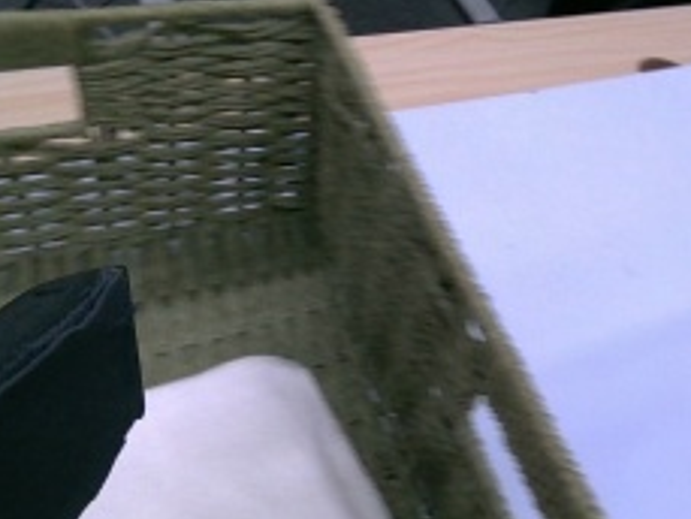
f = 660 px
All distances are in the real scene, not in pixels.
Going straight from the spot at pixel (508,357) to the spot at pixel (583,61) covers 398 millimeters.
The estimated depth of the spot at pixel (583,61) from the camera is 484 millimeters.
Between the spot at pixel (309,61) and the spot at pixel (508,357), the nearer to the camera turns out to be the spot at pixel (508,357).
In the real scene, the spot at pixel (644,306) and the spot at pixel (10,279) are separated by 294 millimeters, point to point.
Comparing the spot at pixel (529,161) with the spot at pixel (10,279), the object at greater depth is the spot at pixel (529,161).
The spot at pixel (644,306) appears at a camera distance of 322 millimeters.
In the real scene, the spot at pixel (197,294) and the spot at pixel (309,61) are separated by 110 millimeters, point to point.
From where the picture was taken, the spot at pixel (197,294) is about 293 millimeters away.
